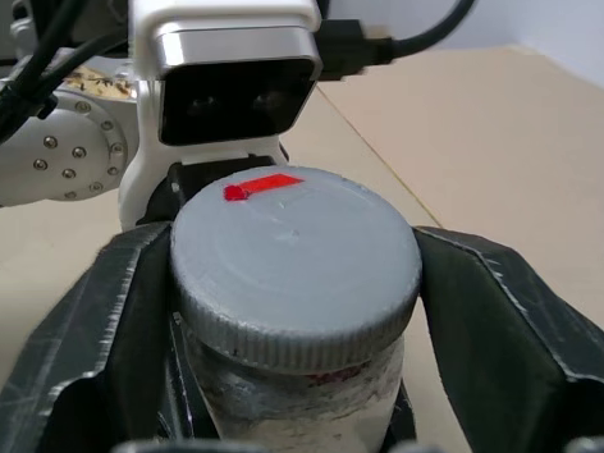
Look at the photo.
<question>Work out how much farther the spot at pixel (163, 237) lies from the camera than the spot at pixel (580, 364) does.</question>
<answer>The gap is 3.0 cm.</answer>
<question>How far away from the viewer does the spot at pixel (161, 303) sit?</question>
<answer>About 8.8 cm.</answer>
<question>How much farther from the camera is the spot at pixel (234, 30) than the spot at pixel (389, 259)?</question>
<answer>Close to 2.8 cm.</answer>
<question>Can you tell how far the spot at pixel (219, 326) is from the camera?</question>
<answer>Depth: 8.2 cm.</answer>
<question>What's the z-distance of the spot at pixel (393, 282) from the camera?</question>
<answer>9.0 cm or so.</answer>
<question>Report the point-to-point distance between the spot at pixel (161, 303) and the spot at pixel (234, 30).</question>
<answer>approx 7.1 cm</answer>
